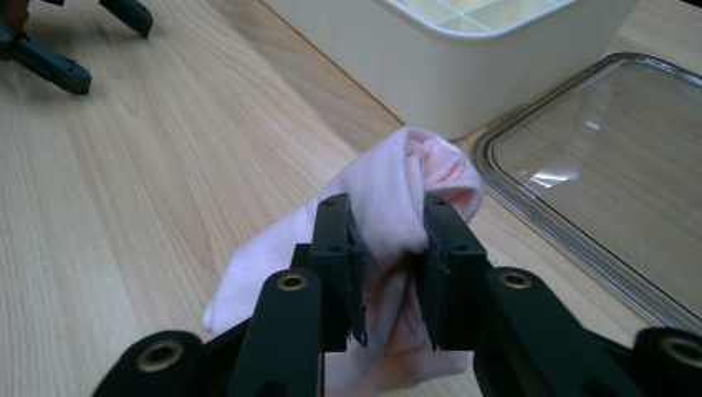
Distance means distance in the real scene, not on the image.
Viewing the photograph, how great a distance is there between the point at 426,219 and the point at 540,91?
0.213m

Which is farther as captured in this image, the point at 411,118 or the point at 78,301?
the point at 411,118

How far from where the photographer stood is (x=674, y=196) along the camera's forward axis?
205 millimetres

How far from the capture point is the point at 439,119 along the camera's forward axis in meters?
0.214

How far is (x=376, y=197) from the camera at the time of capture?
0.284 ft

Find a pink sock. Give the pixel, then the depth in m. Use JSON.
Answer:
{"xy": [398, 189], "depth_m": 0.084}

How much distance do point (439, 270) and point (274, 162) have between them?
6.57 inches

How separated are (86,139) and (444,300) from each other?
10.22 inches

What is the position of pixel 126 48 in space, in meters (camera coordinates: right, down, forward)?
(-0.189, -0.126, 0.301)

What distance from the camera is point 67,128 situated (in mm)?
243

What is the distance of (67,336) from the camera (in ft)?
0.529

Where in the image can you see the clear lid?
(615, 166)

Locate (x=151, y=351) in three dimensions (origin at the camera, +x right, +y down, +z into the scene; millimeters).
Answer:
(-30, 23, 55)

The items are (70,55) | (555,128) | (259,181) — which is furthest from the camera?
(70,55)

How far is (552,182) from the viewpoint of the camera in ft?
0.692

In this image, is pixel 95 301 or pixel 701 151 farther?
pixel 701 151

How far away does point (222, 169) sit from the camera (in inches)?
8.65

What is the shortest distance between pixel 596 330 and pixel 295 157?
7.09 inches

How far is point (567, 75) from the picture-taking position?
0.845 ft
